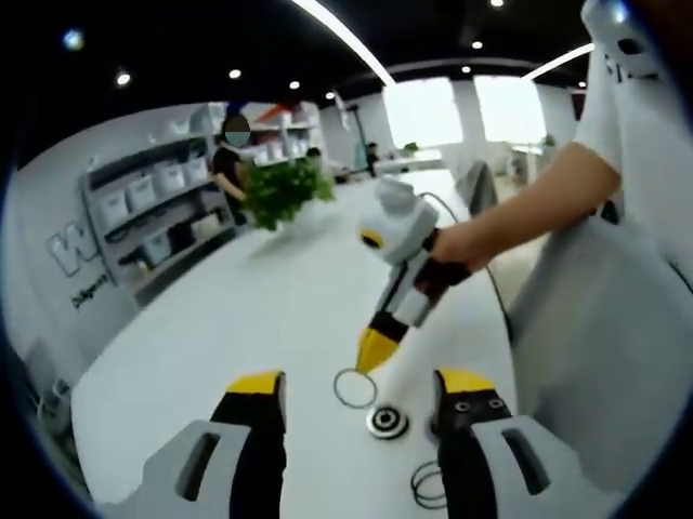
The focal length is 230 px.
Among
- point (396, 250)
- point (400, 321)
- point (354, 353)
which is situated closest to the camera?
point (400, 321)

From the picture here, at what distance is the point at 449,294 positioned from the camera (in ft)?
1.240

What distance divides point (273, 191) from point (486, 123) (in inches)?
200.43

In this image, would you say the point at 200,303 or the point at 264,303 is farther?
the point at 200,303

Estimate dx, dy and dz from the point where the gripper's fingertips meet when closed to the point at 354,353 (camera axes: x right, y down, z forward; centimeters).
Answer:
(-0.3, 6.8, 20.4)

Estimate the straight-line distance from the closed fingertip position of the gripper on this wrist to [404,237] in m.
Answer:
0.136

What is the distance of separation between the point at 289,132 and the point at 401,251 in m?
4.044

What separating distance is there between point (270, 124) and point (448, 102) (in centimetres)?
366.8

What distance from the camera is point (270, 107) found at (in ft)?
10.078

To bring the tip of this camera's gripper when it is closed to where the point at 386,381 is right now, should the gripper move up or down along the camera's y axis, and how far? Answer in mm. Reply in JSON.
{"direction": "down", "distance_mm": 87}

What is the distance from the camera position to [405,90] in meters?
3.884

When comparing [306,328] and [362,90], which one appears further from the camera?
[362,90]

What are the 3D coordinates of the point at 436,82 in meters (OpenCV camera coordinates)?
(1.782, -3.968, 3.566)

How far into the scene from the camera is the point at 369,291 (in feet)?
1.476

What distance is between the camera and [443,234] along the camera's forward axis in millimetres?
226

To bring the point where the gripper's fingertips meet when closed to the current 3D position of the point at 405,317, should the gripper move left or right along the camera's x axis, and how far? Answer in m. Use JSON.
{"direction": "right", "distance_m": 0.042}

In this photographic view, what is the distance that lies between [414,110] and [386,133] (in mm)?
848

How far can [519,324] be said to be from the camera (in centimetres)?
26.9

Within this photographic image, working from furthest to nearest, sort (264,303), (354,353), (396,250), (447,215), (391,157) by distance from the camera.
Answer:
(391,157) → (447,215) → (264,303) → (354,353) → (396,250)

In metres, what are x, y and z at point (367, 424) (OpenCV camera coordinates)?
(0.014, 0.166, 0.200)

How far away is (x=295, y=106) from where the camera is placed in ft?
11.266

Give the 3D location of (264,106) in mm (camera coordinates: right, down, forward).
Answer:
(-1505, -2685, 2976)

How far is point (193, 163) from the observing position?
1.666m

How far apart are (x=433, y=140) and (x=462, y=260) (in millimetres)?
5091

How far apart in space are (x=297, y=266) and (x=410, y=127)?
16.158ft

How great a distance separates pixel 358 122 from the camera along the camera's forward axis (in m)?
1.907

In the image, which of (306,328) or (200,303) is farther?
(200,303)
